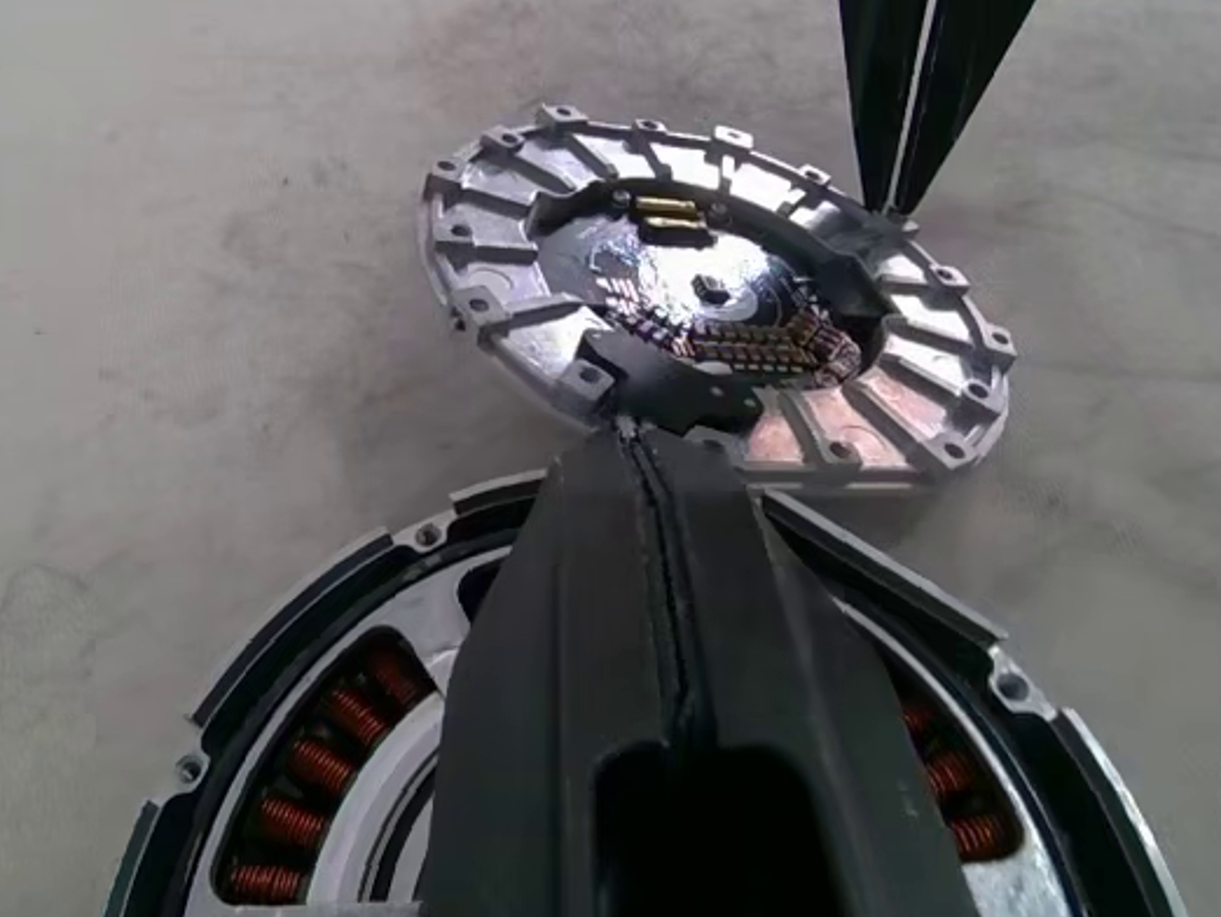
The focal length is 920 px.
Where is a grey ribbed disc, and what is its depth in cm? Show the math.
Pixel: (497, 237)
Endpoints: (420, 204), (1010, 387)
Apparent span = sqrt((1010 - 420)^2 + (387 - 204)^2) = 618 px
Physical span ≈ 9.4 cm
Depth = focal length * physical span / apparent span = 920 * 9.4 / 618 = 14.0 cm
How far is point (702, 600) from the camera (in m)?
0.067
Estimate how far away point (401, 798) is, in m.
0.093
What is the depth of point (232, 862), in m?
0.091
